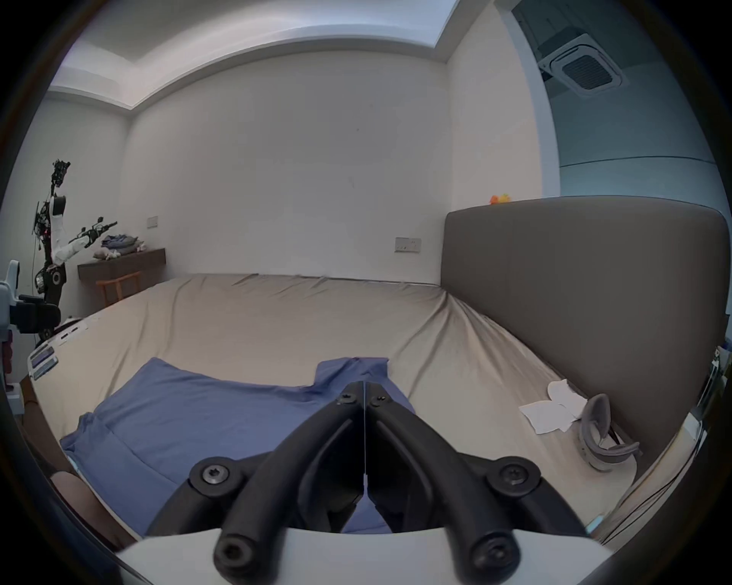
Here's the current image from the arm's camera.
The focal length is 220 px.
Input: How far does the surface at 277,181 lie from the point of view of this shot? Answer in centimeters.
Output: 125.2 cm.
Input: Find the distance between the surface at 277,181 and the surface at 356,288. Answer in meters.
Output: 0.901 m.
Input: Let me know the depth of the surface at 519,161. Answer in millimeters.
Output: 635 mm.
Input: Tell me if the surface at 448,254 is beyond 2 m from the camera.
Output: No.
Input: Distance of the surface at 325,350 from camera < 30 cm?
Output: No.
